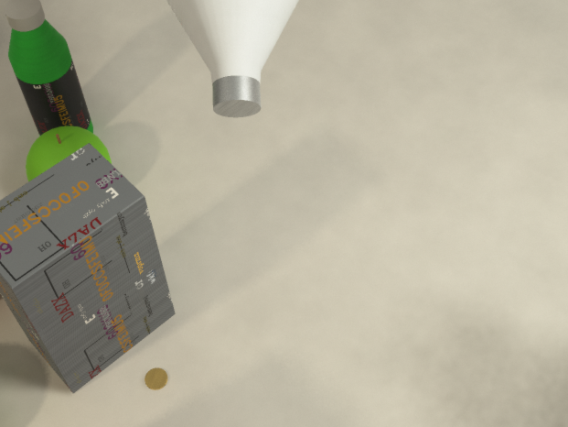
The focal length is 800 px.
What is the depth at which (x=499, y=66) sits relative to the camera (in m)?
0.837

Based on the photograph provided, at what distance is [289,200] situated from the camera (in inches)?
29.19

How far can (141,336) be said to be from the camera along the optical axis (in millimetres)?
656

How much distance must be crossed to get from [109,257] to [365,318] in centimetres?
23.0

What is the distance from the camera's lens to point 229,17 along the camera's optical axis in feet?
1.598

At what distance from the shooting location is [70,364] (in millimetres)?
604

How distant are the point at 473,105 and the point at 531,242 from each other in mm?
165

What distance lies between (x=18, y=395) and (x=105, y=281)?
0.144 meters

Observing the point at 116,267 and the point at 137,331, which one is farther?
the point at 137,331

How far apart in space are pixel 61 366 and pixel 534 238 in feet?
1.365

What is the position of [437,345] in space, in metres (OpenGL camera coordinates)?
(0.126, -0.108, -0.656)

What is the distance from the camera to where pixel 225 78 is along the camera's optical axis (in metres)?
0.493

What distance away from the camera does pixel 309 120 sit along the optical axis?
0.797 m

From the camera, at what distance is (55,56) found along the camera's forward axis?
0.689m

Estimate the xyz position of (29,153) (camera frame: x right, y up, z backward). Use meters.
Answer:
(-0.223, 0.052, -0.703)
